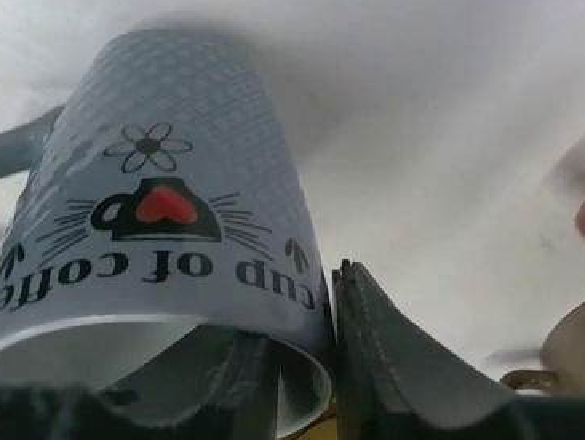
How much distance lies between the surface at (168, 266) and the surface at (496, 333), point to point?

0.192 m.

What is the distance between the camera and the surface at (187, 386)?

0.079 m.

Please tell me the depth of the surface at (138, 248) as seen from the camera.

0.102 m.

